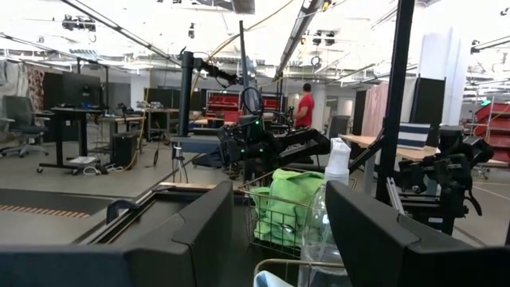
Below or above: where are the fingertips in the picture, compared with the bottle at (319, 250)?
The fingertips appear above the bottle at (319, 250) in the picture.
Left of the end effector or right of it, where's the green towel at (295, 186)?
Right!
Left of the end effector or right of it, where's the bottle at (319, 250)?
Right!
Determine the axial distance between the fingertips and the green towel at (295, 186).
36.2 centimetres ahead.
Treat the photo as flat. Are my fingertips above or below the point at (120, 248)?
In the photo, the fingertips are above the point at (120, 248).
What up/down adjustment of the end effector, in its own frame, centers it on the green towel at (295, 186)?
Go 19.6 centimetres down.
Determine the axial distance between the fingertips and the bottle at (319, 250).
17.7 centimetres along the approach axis.
